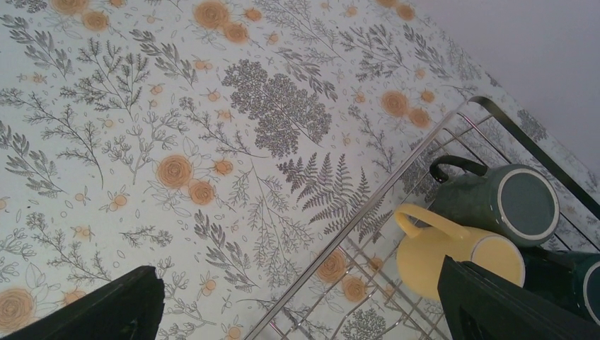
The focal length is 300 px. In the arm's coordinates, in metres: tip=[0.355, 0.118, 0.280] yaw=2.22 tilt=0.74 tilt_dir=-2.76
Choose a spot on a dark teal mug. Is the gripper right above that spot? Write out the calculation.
Dark teal mug: at (561, 272)
Spot straight below the gripper: (256, 262)
Error right in the image ≈ 0.302 m
Error up in the image ≈ -0.012 m
Image right, in the arm's axes = (cos(yaw), sin(yaw)) = (cos(2.22), sin(2.22)) = (-0.605, 0.797)
Image up, in the arm's axes = (-sin(yaw), cos(yaw)) = (-0.797, -0.605)
Move = error right × image right + error up × image up = 0.302 × (-0.605, 0.797) + (-0.012) × (-0.797, -0.605) = (-0.173, 0.248) m
New position = tip + move = (0.355, 0.118) + (-0.173, 0.248) = (0.182, 0.366) m
Distance to move = √((-0.173)² + 0.248²) = 0.302 m
Lined up (within 0.02 m)? 0.302 ≥ 0.02, so no
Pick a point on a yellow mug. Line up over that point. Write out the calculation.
Yellow mug: at (473, 244)
Spot straight below the gripper: (256, 262)
Error right in the image ≈ 0.177 m
Error up in the image ≈ 0.015 m
Image right, in the arm's axes = (cos(yaw), sin(yaw)) = (cos(2.22), sin(2.22)) = (-0.605, 0.797)
Image up, in the arm's axes = (-sin(yaw), cos(yaw)) = (-0.797, -0.605)
Move = error right × image right + error up × image up = 0.177 × (-0.605, 0.797) + 0.015 × (-0.797, -0.605) = (-0.119, 0.132) m
New position = tip + move = (0.355, 0.118) + (-0.119, 0.132) = (0.236, 0.250) m
Distance to move = √((-0.119)² + 0.132²) = 0.178 m
Lined up to begin with (within 0.02 m)? 0.178 ≥ 0.02, so no
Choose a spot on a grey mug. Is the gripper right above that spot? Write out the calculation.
Grey mug: at (499, 200)
Spot straight below the gripper: (256, 262)
Error right in the image ≈ 0.223 m
Error up in the image ≈ 0.057 m
Image right, in the arm's axes = (cos(yaw), sin(yaw)) = (cos(2.22), sin(2.22)) = (-0.605, 0.797)
Image up, in the arm's axes = (-sin(yaw), cos(yaw)) = (-0.797, -0.605)
Move = error right × image right + error up × image up = 0.223 × (-0.605, 0.797) + 0.057 × (-0.797, -0.605) = (-0.180, 0.143) m
New position = tip + move = (0.355, 0.118) + (-0.180, 0.143) = (0.175, 0.261) m
Distance to move = √((-0.180)² + 0.143²) = 0.230 m
Lined up (within 0.02 m)? 0.230 ≥ 0.02, so no
